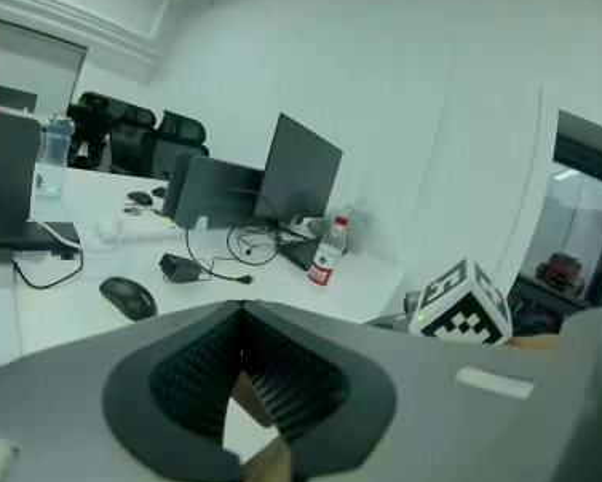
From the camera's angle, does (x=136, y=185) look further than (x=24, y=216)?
Yes

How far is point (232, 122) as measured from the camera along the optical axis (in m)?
1.86

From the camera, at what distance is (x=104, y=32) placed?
1496 millimetres

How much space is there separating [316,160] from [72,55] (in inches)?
139.74

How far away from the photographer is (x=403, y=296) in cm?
136.7

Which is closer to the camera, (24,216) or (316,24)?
(24,216)

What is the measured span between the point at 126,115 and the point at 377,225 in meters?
2.07

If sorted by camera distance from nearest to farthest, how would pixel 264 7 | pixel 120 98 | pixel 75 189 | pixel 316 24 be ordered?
pixel 75 189
pixel 316 24
pixel 264 7
pixel 120 98

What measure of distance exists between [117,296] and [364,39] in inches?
73.65

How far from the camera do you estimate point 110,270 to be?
0.40 m

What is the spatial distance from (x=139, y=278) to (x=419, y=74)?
1649 mm

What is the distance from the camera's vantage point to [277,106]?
1.65m

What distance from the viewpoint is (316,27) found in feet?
4.62

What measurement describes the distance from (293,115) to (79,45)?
3121 millimetres

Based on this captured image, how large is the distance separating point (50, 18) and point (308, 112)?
128.84 inches

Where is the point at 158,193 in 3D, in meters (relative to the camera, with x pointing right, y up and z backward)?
(-0.605, 0.184, -0.899)

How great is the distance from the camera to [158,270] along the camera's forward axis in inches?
19.24

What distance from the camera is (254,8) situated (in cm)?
163.3

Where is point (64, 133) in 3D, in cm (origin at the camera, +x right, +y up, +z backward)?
(-65.1, 27.2, -41.7)

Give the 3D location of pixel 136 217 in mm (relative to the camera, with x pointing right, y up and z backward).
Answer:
(-493, 51, -620)

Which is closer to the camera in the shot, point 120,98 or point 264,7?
point 264,7

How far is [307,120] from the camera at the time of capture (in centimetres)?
154.6

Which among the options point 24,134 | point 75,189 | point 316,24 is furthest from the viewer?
point 316,24
